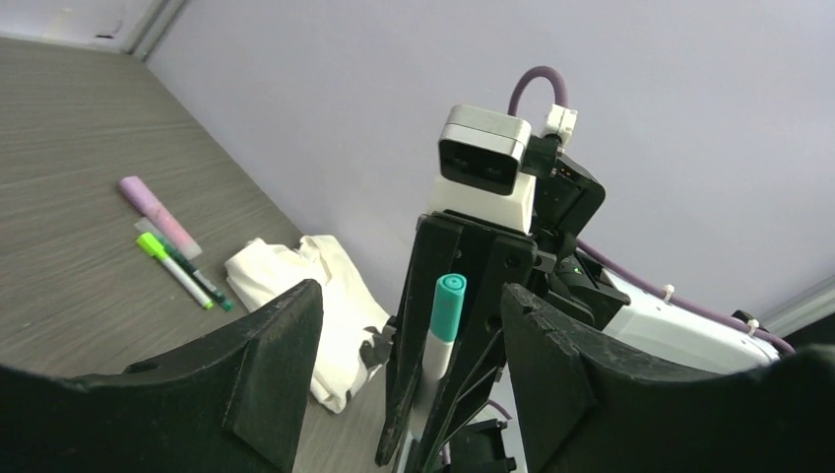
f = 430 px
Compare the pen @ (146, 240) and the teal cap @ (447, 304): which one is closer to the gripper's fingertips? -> teal cap
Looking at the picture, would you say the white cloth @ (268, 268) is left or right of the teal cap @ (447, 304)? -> left
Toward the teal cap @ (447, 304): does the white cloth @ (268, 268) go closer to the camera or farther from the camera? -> closer
